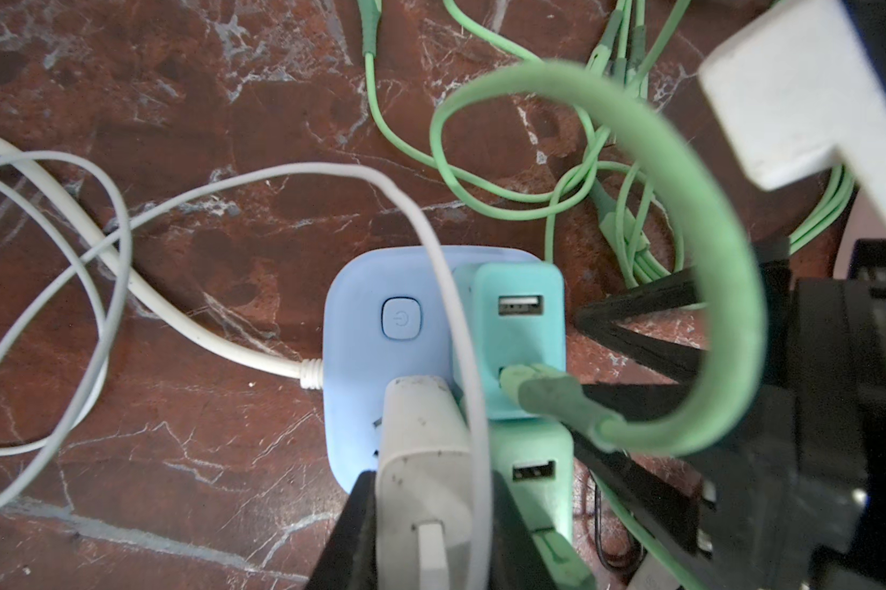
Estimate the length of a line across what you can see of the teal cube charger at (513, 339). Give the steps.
True span ~ 2.7 cm
Edge pixels: (473, 343), (565, 335)
Span in pixels = sqrt((565 - 473)**2 + (343 - 335)**2) = 92 px
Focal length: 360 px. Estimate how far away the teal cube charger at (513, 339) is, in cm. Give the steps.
Depth = focal length * true span / span in pixels = 360 * 2.7 / 92 = 10.6 cm
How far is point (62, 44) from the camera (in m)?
0.148
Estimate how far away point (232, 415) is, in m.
0.163
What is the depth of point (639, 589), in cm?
18.2
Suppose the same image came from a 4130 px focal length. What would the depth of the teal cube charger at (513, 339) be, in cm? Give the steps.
Depth = focal length * true span / span in pixels = 4130 * 2.7 / 92 = 121.2 cm
